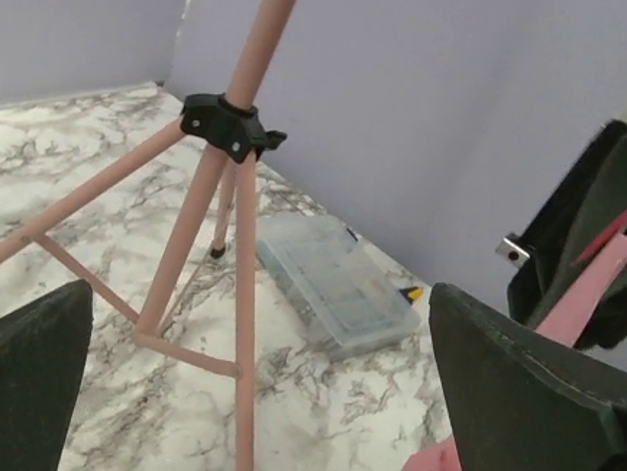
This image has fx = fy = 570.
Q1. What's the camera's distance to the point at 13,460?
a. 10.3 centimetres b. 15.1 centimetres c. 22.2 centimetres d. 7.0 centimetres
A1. a.

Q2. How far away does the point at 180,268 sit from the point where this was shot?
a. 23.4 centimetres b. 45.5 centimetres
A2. b.

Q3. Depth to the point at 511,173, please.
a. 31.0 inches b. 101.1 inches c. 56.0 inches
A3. a.

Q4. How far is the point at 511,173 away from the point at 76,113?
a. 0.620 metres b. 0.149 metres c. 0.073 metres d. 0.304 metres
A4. a.

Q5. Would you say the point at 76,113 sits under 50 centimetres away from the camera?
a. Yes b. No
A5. b.

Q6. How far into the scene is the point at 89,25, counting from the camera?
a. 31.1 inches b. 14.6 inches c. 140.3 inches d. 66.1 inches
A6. a.

